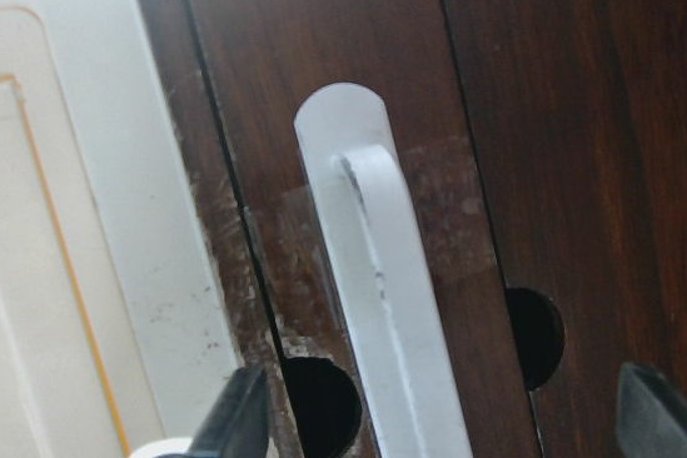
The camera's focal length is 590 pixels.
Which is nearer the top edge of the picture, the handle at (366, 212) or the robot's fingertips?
the handle at (366, 212)
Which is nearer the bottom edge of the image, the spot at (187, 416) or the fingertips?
the spot at (187, 416)
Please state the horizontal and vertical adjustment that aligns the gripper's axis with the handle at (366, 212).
left by 21 mm, up by 41 mm
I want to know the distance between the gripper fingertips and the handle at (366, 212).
46 mm
